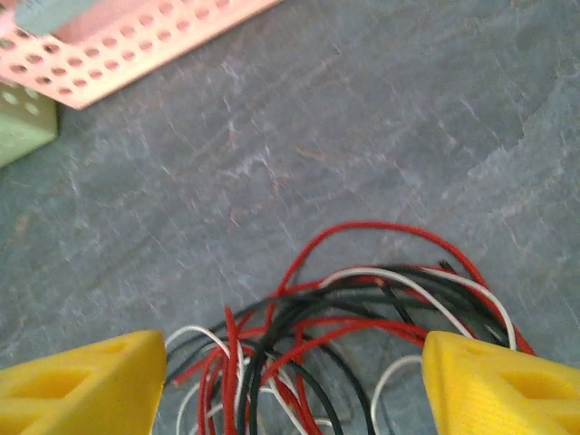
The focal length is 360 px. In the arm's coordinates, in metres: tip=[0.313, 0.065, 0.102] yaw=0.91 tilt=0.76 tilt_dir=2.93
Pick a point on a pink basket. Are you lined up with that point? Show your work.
Pink basket: at (120, 40)
Where the gripper would land if lowered straight down: (357, 324)
Gap right in the image ≈ -0.134 m
Gap up in the image ≈ 0.166 m
Image right, in the arm's axes = (cos(yaw), sin(yaw)) = (cos(0.91), sin(0.91)) = (0.614, 0.790)
Image up, in the arm's axes = (-sin(yaw), cos(yaw)) = (-0.790, 0.614)
Move = gap right × image right + gap up × image up = -0.134 × (0.614, 0.790) + 0.166 × (-0.790, 0.614) = (-0.213, -0.004) m
Goal = tip + move = (0.313, 0.065) + (-0.213, -0.004) = (0.100, 0.061) m
Distance to move = √((-0.213)² + (-0.004)²) = 0.213 m
Lined up (within 0.02 m)? 0.213 ≥ 0.02, so no
